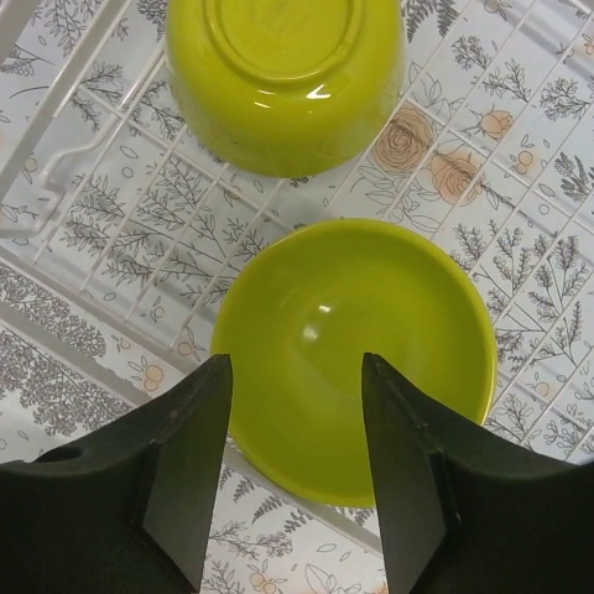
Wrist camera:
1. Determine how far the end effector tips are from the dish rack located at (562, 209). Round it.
9 inches
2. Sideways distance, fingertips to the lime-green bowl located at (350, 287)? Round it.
right 1 inch
